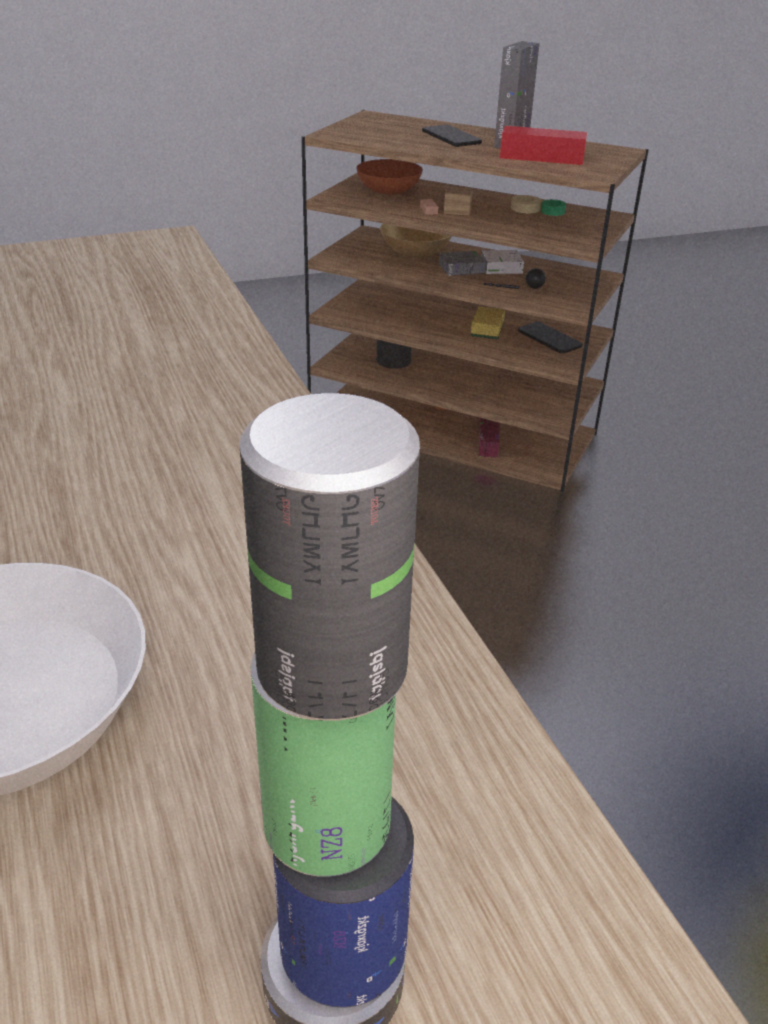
<question>Give the depth of the can at (330, 551) relative to the camera.</question>
<answer>The depth is 33 cm.</answer>
<question>In this picture, how far from the camera is pixel (311, 959)?</question>
<answer>50 cm.</answer>
<question>Which one's nearer, pixel (392, 425) or pixel (43, 627)?</question>
<answer>Pixel (392, 425) is closer to the camera.</answer>
